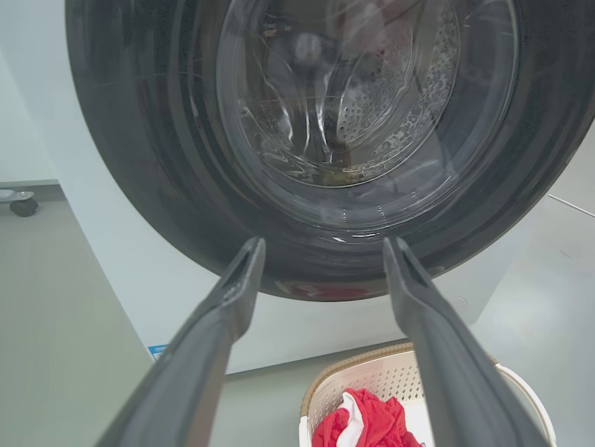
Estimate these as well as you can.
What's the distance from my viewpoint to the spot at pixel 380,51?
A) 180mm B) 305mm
B
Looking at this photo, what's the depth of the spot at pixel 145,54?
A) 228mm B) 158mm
A
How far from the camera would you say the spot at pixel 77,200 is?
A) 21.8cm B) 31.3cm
B
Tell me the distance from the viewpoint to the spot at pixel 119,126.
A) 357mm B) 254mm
B
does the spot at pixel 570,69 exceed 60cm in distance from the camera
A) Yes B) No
B
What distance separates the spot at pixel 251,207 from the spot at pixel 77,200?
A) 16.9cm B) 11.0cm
A
